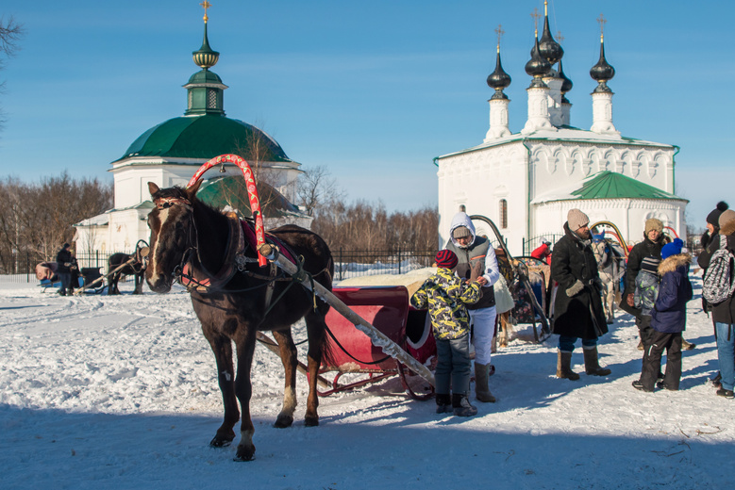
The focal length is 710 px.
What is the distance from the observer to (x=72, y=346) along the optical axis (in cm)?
989

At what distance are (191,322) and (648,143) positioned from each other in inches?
1479

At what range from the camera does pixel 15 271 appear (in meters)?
42.9

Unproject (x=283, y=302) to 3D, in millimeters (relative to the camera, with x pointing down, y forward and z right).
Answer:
(514, 6277, -744)

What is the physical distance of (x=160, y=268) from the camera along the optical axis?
191 inches

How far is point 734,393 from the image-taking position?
7.19 metres

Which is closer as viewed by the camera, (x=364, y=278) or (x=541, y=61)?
(x=364, y=278)

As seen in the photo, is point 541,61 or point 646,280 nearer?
point 646,280

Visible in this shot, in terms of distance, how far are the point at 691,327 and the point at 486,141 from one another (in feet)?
108

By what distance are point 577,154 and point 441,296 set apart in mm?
37086

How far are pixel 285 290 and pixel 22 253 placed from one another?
5451 cm

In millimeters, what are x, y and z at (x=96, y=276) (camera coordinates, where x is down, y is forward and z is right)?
(974, 21861, -8348)

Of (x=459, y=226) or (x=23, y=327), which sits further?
(x=23, y=327)

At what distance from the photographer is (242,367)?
17.9 feet

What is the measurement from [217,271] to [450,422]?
8.61 feet

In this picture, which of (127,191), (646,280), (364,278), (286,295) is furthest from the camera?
(127,191)

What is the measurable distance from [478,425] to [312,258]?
2.24 m

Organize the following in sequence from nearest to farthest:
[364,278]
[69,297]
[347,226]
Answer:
[364,278], [69,297], [347,226]

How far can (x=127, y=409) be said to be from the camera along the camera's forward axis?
7031mm

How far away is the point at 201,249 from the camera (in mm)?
5227

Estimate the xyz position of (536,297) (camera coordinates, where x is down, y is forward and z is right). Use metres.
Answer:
(0.91, 12.28, 2.93)

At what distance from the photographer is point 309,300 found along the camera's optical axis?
6705 millimetres

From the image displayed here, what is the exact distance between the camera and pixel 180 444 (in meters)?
5.76
